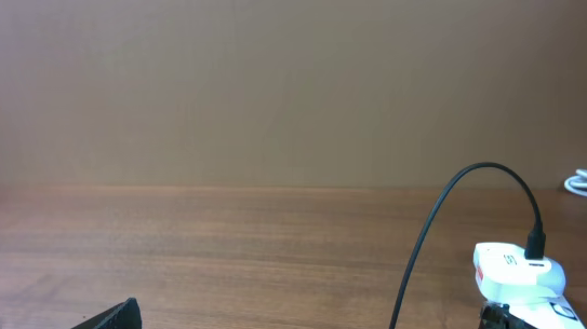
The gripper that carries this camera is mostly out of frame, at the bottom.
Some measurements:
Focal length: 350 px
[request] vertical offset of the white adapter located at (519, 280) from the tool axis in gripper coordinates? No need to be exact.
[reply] The up/down offset of the white adapter located at (519, 280) from the tool axis, in the gripper frame, is 13 cm down.
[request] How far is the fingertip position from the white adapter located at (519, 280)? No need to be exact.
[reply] The distance separating the white adapter located at (519, 280) from the fingertips is 28 cm.
